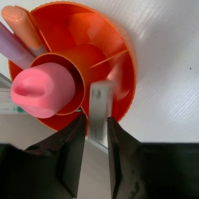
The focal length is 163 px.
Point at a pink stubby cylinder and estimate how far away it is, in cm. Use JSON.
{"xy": [42, 93], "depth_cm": 11.8}
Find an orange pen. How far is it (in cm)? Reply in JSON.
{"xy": [21, 23], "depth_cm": 14.0}
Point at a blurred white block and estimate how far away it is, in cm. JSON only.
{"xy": [100, 104], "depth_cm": 14.4}
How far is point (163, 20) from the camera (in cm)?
21.3
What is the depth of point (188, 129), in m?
0.26
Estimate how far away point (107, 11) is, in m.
0.23
